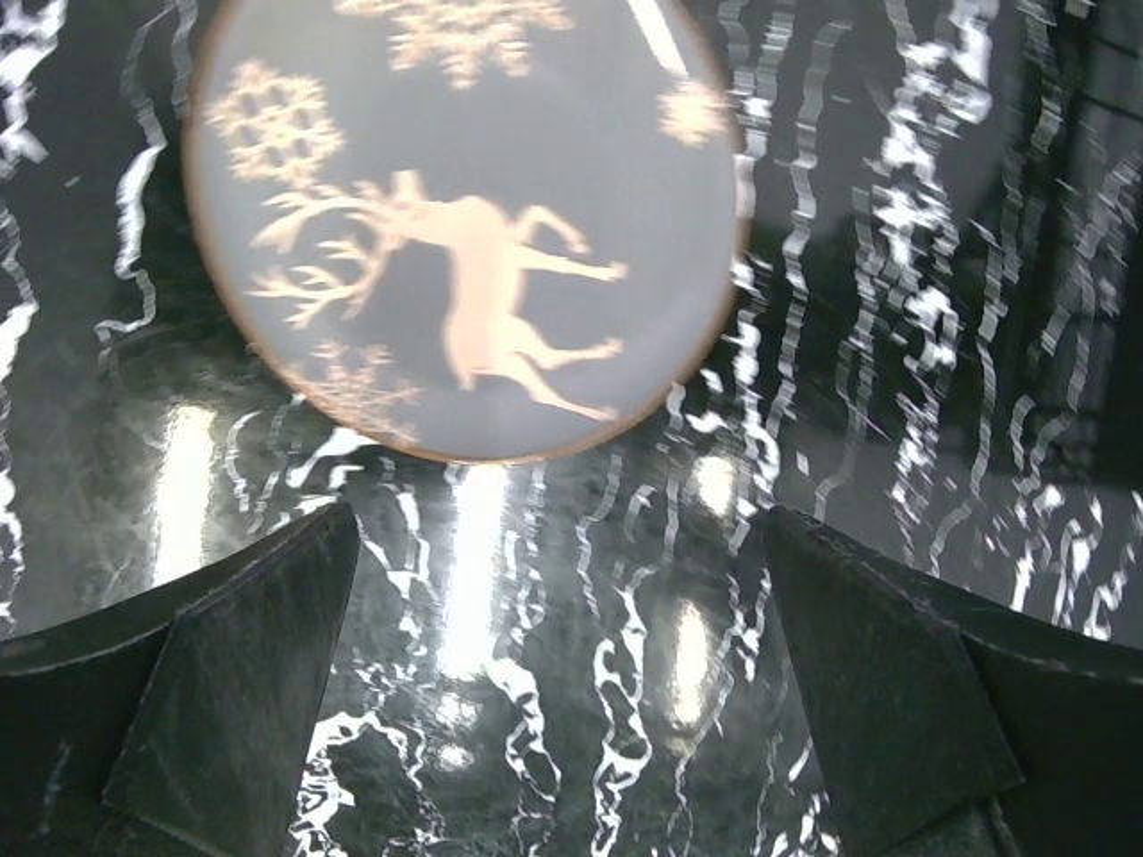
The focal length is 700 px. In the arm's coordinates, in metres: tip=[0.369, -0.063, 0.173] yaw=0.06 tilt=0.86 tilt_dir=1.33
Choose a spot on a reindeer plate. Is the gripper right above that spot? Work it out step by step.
Reindeer plate: pixel (461, 204)
Spot straight below the gripper: (458, 463)
Gap right in the image ≈ 0.002 m
Gap up in the image ≈ 0.102 m
Image right, in the arm's axes = (cos(yaw), sin(yaw)) = (cos(0.06), sin(0.06)) = (0.998, 0.060)
Image up, in the arm's axes = (-sin(yaw), cos(yaw)) = (-0.060, 0.998)
Move = gap right * image right + gap up * image up = 0.002 * (0.998, 0.060) + 0.102 * (-0.060, 0.998) = (-0.004, 0.102) m
New position = tip + move = (0.369, -0.063) + (-0.004, 0.102) = (0.365, 0.039) m
Distance to move = sqrt((-0.004)^2 + 0.102^2) = 0.102 m
Lined up (within 0.02 m)? 0.102 >= 0.02, so no
